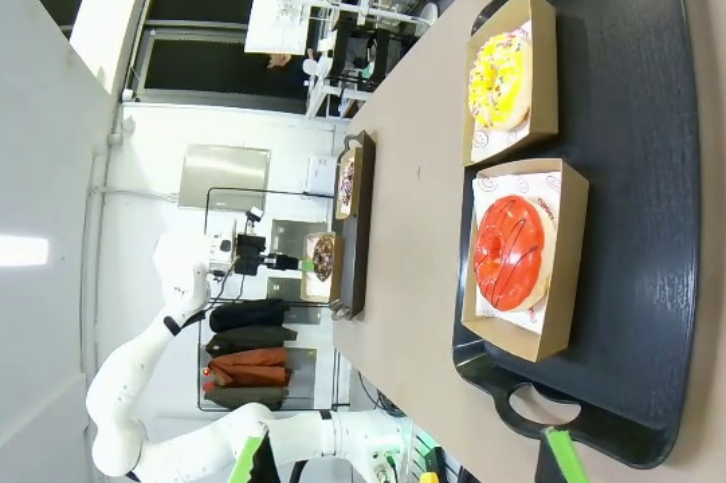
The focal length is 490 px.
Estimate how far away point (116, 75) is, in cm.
346.4
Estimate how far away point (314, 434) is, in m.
1.072
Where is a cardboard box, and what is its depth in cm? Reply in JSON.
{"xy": [524, 344], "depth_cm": 36.2}
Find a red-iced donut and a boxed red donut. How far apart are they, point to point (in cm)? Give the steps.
Red-iced donut: at (515, 238), depth ≈ 36.8 cm
Boxed red donut: at (530, 203), depth ≈ 35.6 cm
Offset across the image ≈ 2.7 cm
Depth offset = 36.8 - 35.6 = 1.2 cm
Straight-line distance = sqrt(offset across the image^2 + depth offset^2) = sqrt(2.7^2 + 1.2^2) = 3.0 cm
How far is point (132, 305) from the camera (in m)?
4.084
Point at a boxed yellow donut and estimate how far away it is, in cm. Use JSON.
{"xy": [511, 69], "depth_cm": 37.3}
